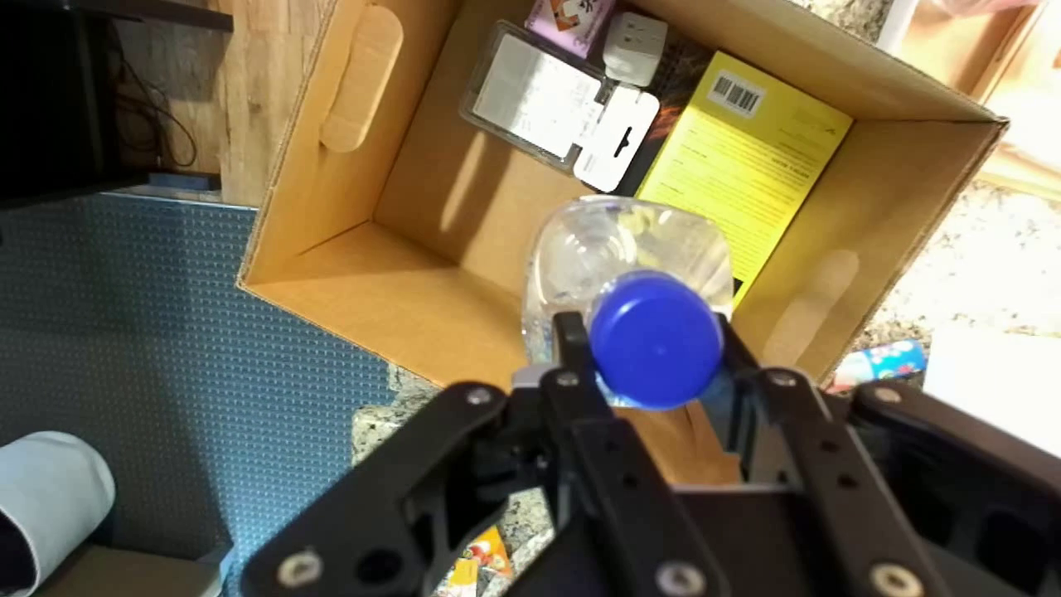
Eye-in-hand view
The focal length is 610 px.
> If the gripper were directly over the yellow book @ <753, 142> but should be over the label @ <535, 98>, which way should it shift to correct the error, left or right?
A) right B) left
B
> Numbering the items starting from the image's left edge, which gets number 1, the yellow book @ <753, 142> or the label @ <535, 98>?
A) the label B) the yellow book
A
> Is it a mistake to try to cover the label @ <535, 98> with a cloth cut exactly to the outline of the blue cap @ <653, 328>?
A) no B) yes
B
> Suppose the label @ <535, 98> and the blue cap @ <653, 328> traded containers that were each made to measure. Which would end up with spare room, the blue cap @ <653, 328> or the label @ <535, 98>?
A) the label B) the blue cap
B
